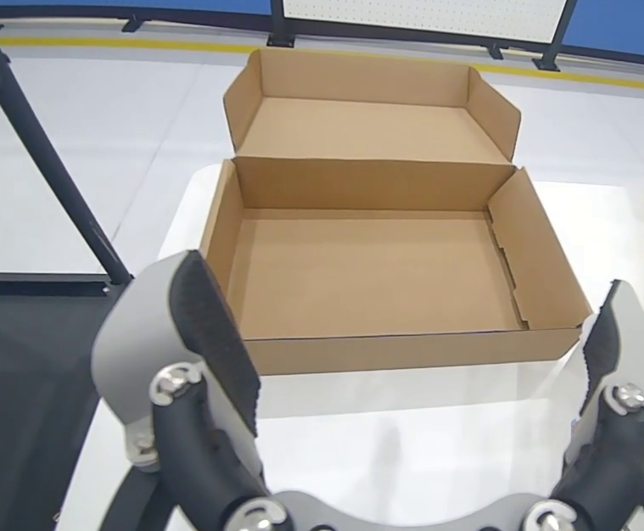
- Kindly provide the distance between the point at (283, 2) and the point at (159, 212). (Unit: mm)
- About 1279 mm
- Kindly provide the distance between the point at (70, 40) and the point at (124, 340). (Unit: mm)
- About 2513 mm
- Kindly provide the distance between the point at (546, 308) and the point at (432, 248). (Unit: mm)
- About 141 mm
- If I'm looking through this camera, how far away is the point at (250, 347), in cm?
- About 31 cm
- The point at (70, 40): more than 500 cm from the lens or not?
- No
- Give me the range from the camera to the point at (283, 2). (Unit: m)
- About 1.93 m
